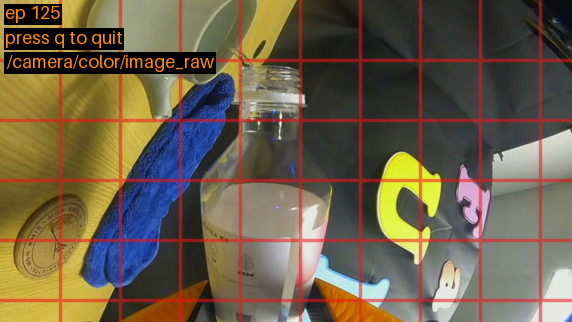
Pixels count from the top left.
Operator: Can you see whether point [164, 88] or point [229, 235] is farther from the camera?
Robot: Point [164, 88].
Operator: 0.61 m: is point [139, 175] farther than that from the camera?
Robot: No.
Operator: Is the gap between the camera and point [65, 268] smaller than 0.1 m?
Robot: No.
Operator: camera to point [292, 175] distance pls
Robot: About 0.09 m.
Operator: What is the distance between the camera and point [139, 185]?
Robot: About 0.25 m.
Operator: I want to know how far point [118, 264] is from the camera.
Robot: About 0.22 m.
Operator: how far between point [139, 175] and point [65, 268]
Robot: About 0.16 m.
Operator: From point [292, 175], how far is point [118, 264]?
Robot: About 0.28 m.
